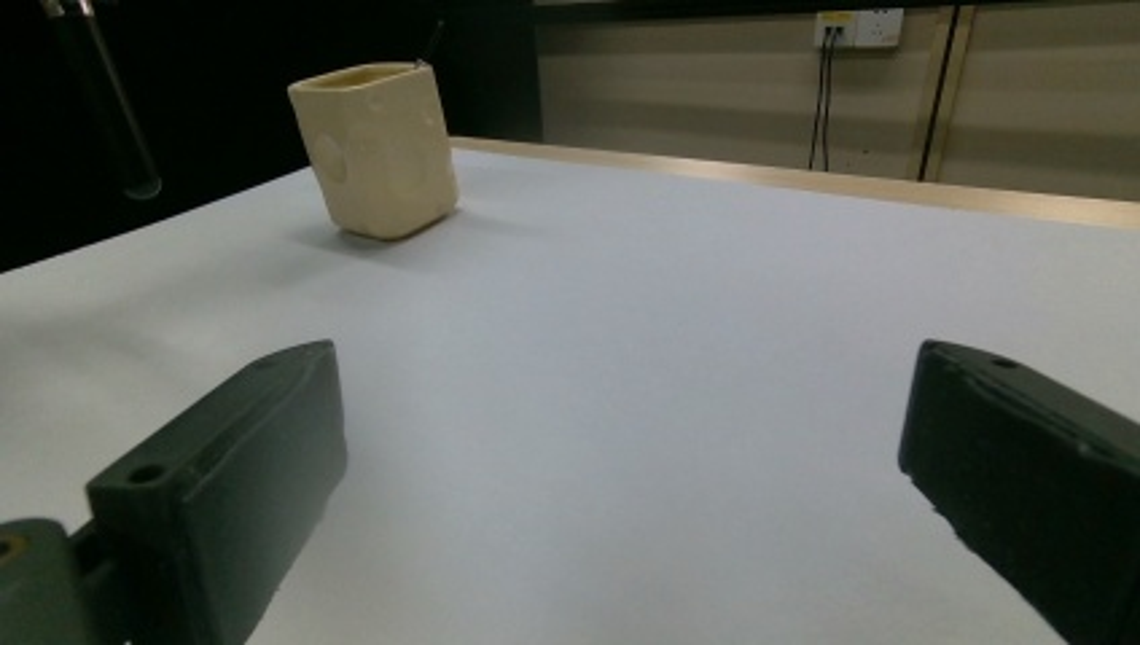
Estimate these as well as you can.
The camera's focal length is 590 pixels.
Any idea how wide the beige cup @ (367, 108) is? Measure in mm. 95 mm
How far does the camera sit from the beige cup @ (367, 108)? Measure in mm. 374 mm
